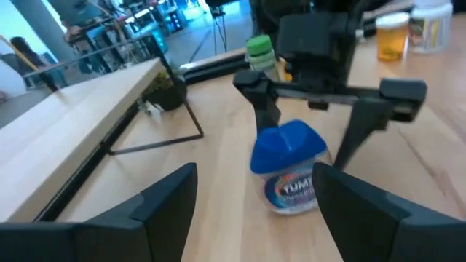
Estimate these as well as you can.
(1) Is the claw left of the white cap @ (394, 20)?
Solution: yep
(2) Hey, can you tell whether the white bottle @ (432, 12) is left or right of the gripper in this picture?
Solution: right
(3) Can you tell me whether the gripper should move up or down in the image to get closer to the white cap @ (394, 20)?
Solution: up
